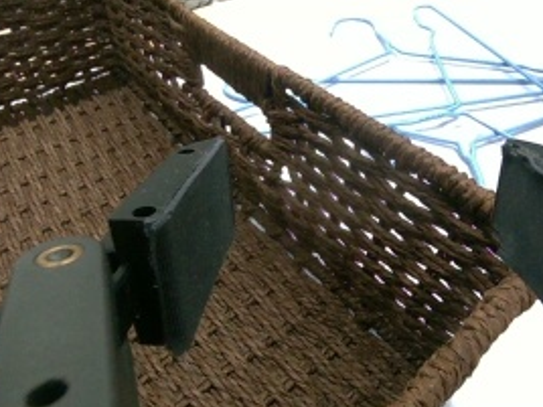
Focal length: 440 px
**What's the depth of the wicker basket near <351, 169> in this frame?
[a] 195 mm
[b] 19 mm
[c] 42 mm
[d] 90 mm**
[a] 195 mm

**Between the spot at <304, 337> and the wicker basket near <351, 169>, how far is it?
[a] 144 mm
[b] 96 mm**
[b] 96 mm

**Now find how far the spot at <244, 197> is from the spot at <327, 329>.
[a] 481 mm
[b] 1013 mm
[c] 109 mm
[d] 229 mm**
[c] 109 mm

